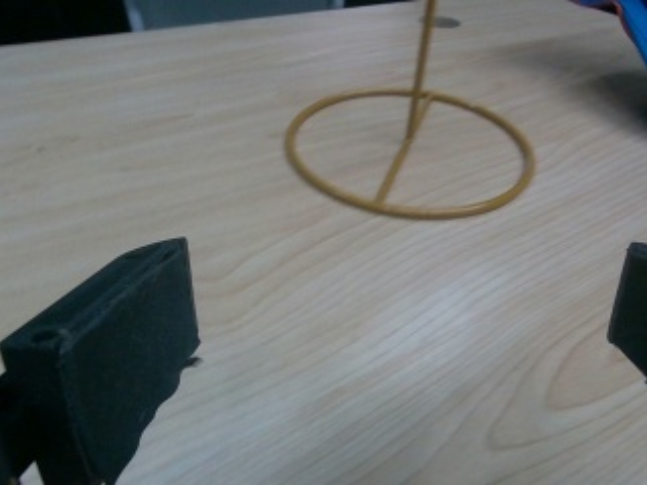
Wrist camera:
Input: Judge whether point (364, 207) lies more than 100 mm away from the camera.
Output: Yes
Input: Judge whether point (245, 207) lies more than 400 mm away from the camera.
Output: No
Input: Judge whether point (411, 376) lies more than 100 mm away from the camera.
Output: Yes
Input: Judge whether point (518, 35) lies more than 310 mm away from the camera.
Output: Yes
